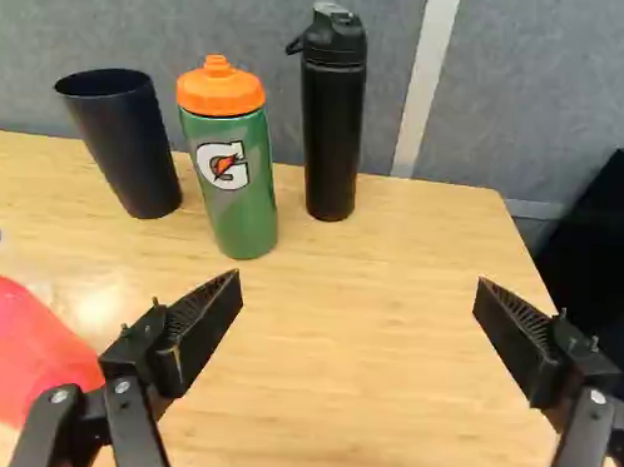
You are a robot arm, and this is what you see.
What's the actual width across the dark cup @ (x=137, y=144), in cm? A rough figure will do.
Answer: 8 cm
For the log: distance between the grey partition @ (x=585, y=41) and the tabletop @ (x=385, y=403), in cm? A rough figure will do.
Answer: 52 cm
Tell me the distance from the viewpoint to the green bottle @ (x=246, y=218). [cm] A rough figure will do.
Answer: 32 cm
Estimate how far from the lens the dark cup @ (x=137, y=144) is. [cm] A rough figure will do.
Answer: 33 cm
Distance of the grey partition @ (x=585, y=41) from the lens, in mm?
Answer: 407 mm
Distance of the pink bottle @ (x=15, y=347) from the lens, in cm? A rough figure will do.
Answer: 17 cm
